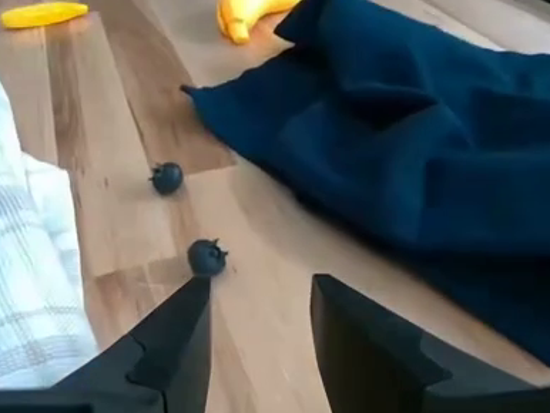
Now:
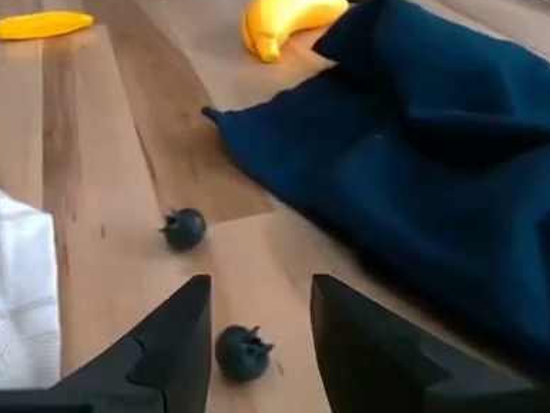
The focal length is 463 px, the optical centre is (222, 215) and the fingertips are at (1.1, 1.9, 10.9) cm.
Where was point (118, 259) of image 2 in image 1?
[118, 202]
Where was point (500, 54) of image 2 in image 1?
[417, 36]
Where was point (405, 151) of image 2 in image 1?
[335, 116]
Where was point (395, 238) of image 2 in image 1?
[318, 178]
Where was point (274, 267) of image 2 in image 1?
[234, 204]
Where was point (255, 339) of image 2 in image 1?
[215, 247]
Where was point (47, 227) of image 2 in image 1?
[65, 179]
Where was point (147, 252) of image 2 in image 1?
[140, 197]
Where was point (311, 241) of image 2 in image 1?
[262, 185]
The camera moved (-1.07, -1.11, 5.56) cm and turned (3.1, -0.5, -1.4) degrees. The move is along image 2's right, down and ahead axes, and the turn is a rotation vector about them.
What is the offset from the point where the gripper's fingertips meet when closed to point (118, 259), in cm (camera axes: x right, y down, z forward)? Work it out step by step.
In image 1: (118, 202)
Lens distortion: small
With the camera's turn undone = (118, 202) rotated by (-3.1, 0.5, 1.4) degrees = (122, 225)
Parallax in y = 225 - 259 = -34 px
Pixels from centre = 225 - 215 = 10 px
Depth = (focal length * move down - pixels from centre * move ahead) / parallax = (463 * (-1.11) - 10 * 5.56) / (-34) = (-513.93 - 55.6) / (-34) = -569.53 / (-34) = 16.8 cm
Right of the camera = (x - centre x) * depth / focal length = (118 - 222) * 16.8 / 463 = -3.8 cm
Down from the camera = (y - centre y) * depth / focal length = (259 - 215) * 16.8 / 463 = 1.6 cm
Offset = (right, down, depth) - fingertips = (-3.8, 1.6, 16.8) - (1.1, 1.9, 10.9) = (-4.9, -0.3, 5.9) cm
Between the fingers? no
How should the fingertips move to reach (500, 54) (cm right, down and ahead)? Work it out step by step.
In image 1: (417, 36)
Lens distortion: small
With the camera's turn undone = (417, 36) rotated by (-3.1, 0.5, 1.4) degrees = (422, 68)
Parallax in x = 422 - 500 = -78 px
Pixels from centre = 422 - 222 = 200 px
Depth = (focal length * move right - pixels from centre * move ahead) / parallax = (463 * (-1.07) - 200 * 5.56) / (-78) = (-495.41 - 1112) / (-78) = -1607.41 / (-78) = 20.6 cm
Right of the camera ~ 12.6 cm
Down from the camera ~ -7.2 cm
Offset = (right, down, depth) - fingertips = (12.6, -7.2, 20.6) - (1.1, 1.9, 10.9) = (11.5, -9.1, 9.7) cm
Between the fingers? no
